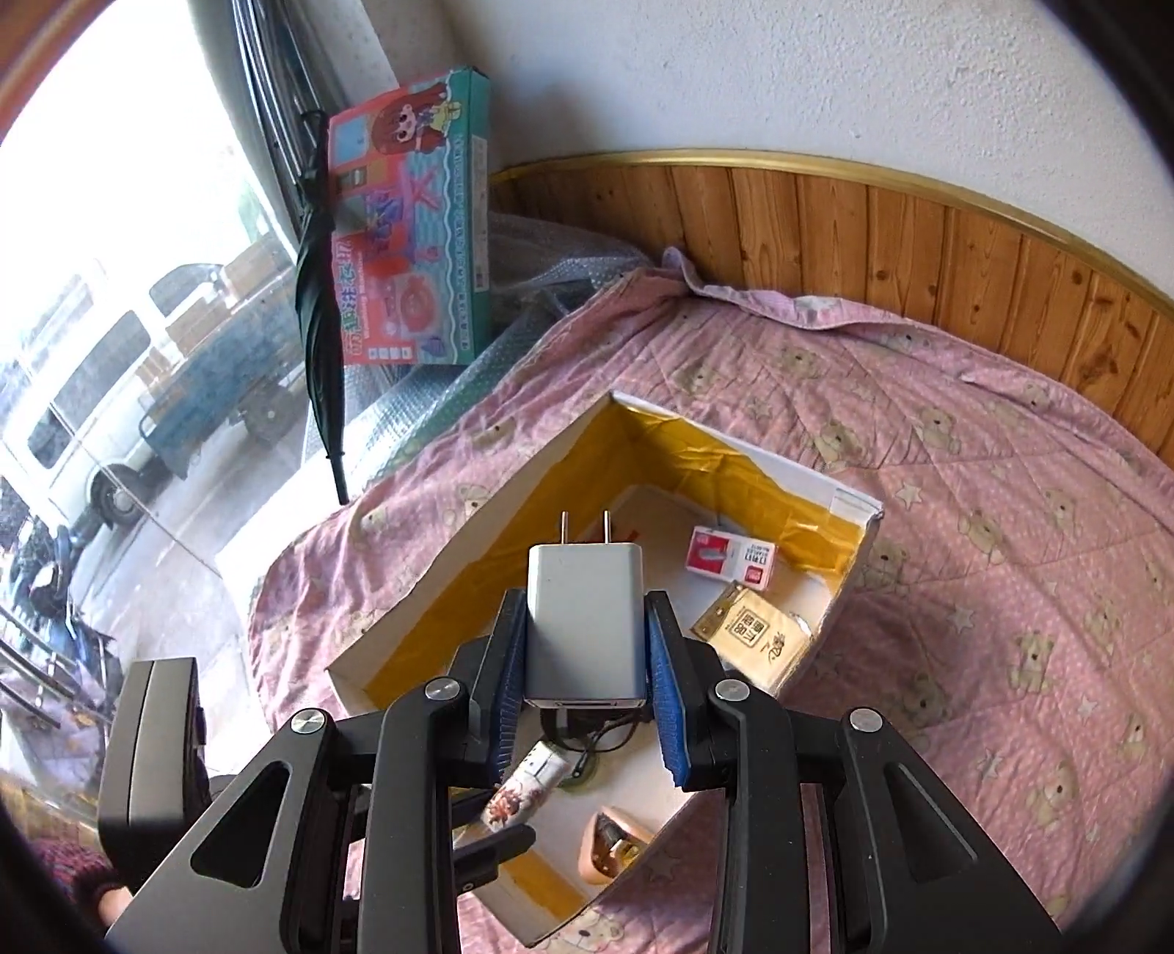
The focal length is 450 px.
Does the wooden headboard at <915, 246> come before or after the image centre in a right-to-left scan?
before
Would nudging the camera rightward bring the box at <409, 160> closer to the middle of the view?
no
